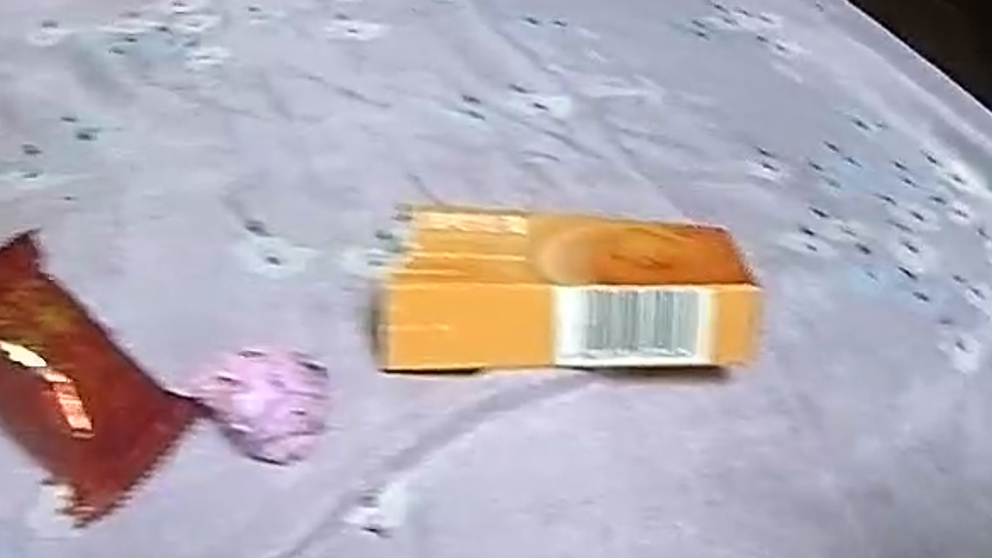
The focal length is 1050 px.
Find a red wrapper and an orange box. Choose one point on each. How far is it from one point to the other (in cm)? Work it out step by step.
Red wrapper: at (44, 367), depth ≈ 23.2 cm
Orange box: at (487, 290), depth ≈ 28.2 cm
Gap in the image plane ≈ 10.7 cm
Depth gap = 28.2 − 23.2 = 5.0 cm
Distance = √(gap in the image plane² + depth gap²) = √(10.7² + 5.0²) = 11.8 cm
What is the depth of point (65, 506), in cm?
24.4
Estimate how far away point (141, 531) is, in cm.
24.2
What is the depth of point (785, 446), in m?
0.290
